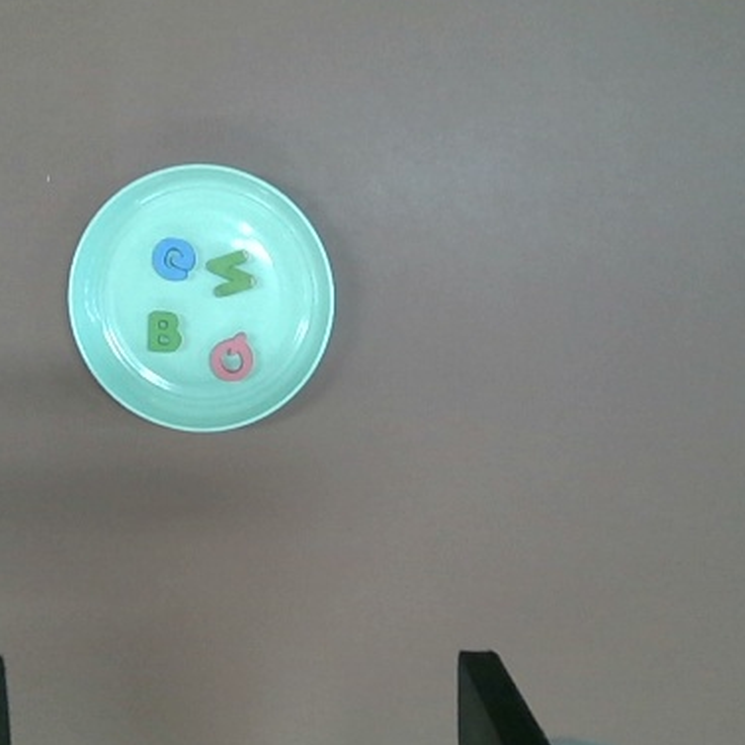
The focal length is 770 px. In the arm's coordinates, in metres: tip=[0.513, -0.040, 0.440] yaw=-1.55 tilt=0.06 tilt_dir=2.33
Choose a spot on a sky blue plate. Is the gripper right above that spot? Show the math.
Sky blue plate: at (202, 291)
Where the gripper would land: (286, 381)
Gap right in the picture ≈ -0.065 m
Gap up in the picture ≈ 0.068 m
Picture right, in the arm's axes = (cos(yaw), sin(yaw)) = (cos(-1.55), sin(-1.55)) = (0.021, -1.000)
Picture up, in the arm's axes = (-sin(yaw), cos(yaw)) = (1.000, 0.021)
Move = gap right × picture right + gap up × picture up = -0.065 × (0.021, -1.000) + 0.068 × (1.000, 0.021) = (0.067, 0.066) m
Target = tip + move = (0.513, -0.040) + (0.067, 0.066) = (0.580, 0.026) m
Distance to move = √(0.067² + 0.066²) = 0.094 m
Lined up (within 0.02 m)? 0.094 ≥ 0.02, so no
